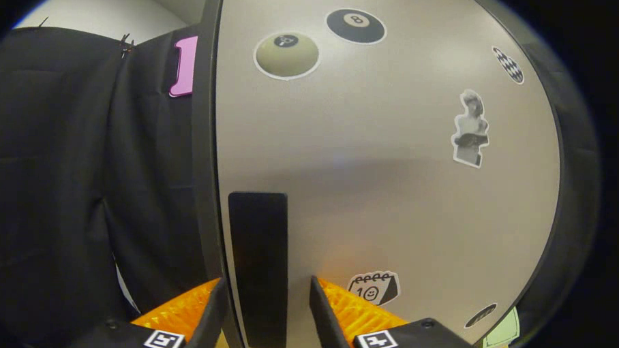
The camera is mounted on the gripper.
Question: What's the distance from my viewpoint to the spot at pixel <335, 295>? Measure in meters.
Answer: It's roughly 0.104 m from the lens.

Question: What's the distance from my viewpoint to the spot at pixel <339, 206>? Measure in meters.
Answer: It's roughly 0.129 m from the lens.

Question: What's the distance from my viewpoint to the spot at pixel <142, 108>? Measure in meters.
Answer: It's roughly 0.636 m from the lens.

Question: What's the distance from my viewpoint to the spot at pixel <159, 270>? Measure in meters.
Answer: It's roughly 0.614 m from the lens.

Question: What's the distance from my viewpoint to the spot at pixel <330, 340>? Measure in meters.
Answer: It's roughly 0.070 m from the lens.

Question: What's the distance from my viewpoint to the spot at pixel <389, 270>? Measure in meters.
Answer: It's roughly 0.132 m from the lens.

